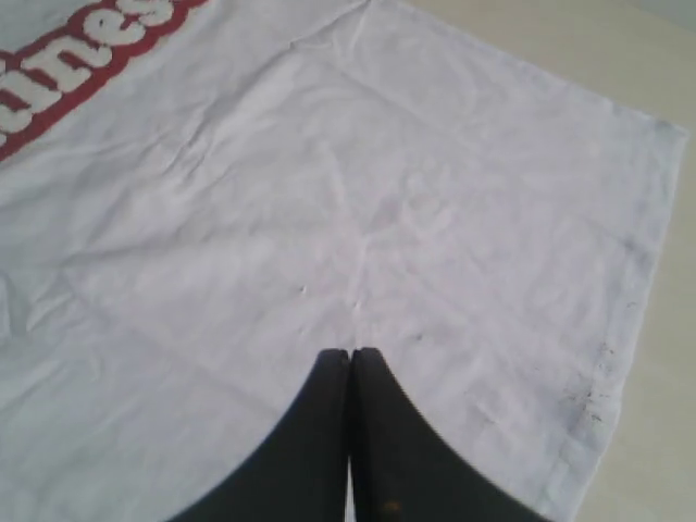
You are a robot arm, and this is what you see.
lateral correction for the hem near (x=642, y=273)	right
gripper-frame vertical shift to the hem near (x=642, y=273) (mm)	down 74
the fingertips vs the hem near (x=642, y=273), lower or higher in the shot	lower
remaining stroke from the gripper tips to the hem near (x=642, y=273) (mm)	232
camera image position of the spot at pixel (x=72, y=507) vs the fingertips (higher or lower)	lower
